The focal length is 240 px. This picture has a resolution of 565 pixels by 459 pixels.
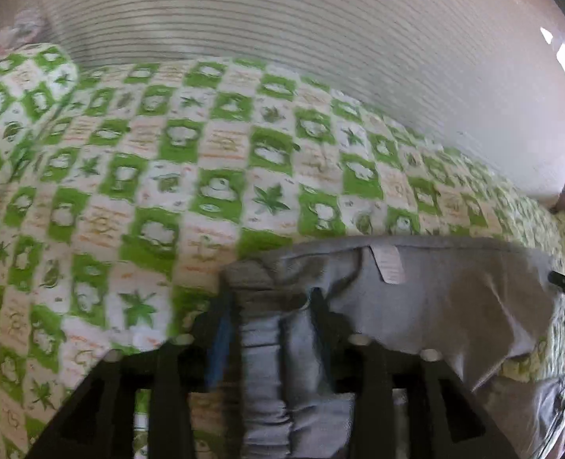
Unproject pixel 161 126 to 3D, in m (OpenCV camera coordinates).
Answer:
(-0.101, -0.087, 0.173)

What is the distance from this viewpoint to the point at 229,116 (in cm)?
19.0

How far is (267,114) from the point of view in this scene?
0.200 m

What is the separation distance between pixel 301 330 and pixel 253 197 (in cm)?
9.3

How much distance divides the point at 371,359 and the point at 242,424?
0.088 metres

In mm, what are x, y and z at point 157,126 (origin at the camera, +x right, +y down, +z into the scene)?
(-105, -87, 172)

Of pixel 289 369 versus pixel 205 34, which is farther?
pixel 205 34

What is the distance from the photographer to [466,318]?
168 mm

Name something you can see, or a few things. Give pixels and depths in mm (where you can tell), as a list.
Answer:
- grey pants [412, 299]: 164 mm
- bedspread [115, 168]: 147 mm
- white care label [390, 264]: 170 mm
- white ribbed wall [273, 14]

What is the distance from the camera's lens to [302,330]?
130 mm

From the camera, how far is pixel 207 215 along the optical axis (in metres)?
0.151

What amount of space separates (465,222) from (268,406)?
0.847 ft

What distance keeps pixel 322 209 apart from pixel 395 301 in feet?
0.286

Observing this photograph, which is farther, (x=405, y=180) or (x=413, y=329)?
(x=405, y=180)

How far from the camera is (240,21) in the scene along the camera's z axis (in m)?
0.184

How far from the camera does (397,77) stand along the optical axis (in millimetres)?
225

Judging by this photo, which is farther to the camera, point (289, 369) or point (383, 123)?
point (383, 123)

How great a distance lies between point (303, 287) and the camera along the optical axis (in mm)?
144
